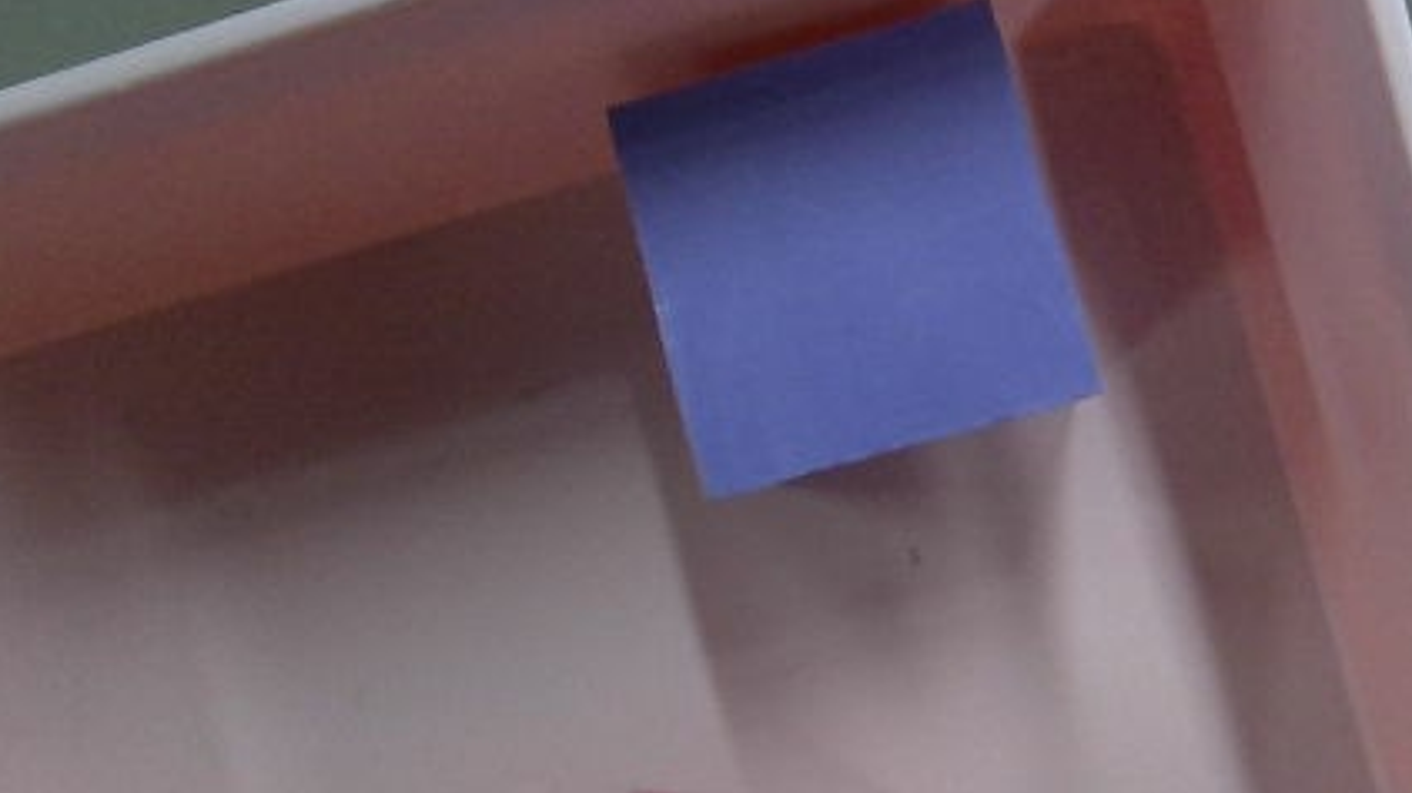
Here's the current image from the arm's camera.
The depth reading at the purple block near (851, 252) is 23 cm.
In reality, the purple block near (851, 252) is 6 cm wide.
